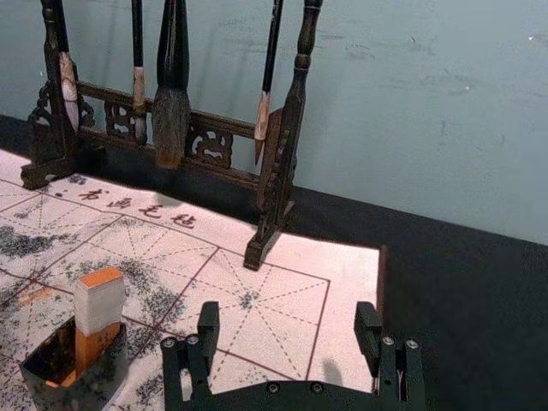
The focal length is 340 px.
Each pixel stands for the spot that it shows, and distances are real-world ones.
Give me the direct distance from the point at (229, 325) to the point at (492, 137). Tell me briefly. 33.5 centimeters
how far between the point at (357, 115) and the point at (288, 165)
Answer in a sentence. My estimate is 15.1 centimeters.
distance from camera to the point at (288, 165)? Tell me briefly. Around 28.2 centimeters.
Figure out the depth difference between the point at (433, 311) and the closer point at (229, 325)
Answer in a sentence. It's 3.5 centimeters farther away.
What's the z-distance of the point at (492, 137) from the camera? Tell me briefly. Maybe 36.0 centimeters.
At what distance from the camera does the point at (241, 87) appear? Tell me briefly. 41.1 centimeters.
The point at (177, 140) is how far from the camera? Tell me briefly. 29.1 centimeters from the camera.
Quick one: depth of the point at (357, 115)? Tell me briefly. 38.6 centimeters.
